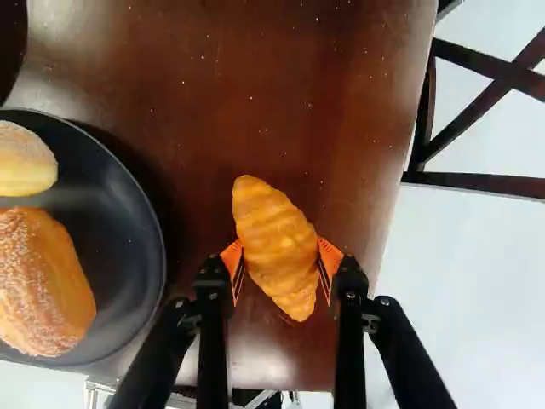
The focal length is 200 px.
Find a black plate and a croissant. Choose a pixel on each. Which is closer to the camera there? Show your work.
Black plate: at (97, 199), depth ≈ 19.1 cm
Croissant: at (277, 236), depth ≈ 15.8 cm
Depths: 15.8 < 19.1
Answer: croissant
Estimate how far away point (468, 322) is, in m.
1.102
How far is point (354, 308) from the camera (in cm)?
11.6
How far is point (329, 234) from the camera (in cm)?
21.6
